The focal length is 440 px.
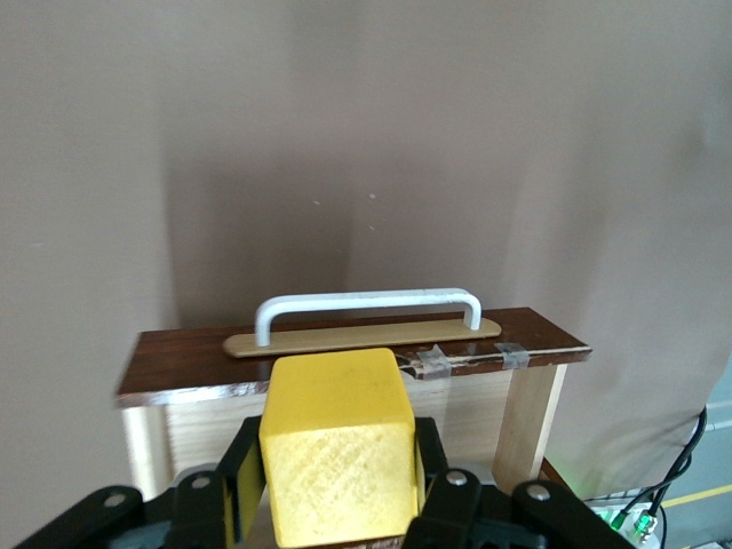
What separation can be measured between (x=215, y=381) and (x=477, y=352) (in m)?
0.17

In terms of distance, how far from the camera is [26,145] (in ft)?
1.10

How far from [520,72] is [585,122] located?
3.93 inches

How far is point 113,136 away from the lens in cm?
35.0

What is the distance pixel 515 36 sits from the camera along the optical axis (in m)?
0.41

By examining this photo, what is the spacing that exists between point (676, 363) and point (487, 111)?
531 mm

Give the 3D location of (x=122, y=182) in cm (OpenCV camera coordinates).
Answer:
(-20.4, -7.8, 36.5)

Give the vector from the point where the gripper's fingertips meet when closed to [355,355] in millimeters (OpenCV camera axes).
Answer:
(5, -27, 20)

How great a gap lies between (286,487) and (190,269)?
30.7 centimetres

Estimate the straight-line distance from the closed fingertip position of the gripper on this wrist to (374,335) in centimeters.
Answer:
15.7

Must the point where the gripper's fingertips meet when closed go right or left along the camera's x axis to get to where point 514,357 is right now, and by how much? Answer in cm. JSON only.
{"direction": "right", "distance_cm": 11.2}

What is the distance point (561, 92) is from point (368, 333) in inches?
12.80

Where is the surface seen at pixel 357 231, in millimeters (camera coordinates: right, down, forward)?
(-11, -45, 443)

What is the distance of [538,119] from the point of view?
1.481 feet

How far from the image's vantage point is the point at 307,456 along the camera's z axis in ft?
0.47

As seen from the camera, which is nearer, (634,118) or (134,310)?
(134,310)

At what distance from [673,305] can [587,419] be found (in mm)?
209

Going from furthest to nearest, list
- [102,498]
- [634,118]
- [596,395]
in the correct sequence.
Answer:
[596,395], [634,118], [102,498]

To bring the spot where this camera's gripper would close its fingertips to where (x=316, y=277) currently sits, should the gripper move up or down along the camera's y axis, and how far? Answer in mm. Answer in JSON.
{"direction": "up", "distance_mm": 59}

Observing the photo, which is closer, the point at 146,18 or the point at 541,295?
the point at 146,18

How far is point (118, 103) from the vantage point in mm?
342

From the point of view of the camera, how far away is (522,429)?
400 millimetres

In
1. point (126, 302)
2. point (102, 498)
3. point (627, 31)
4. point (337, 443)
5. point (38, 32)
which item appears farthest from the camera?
point (627, 31)

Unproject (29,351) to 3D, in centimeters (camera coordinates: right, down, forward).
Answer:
(-30.7, 6.8, 39.6)

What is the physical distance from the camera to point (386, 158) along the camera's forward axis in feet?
1.38

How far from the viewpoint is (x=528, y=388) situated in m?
0.39
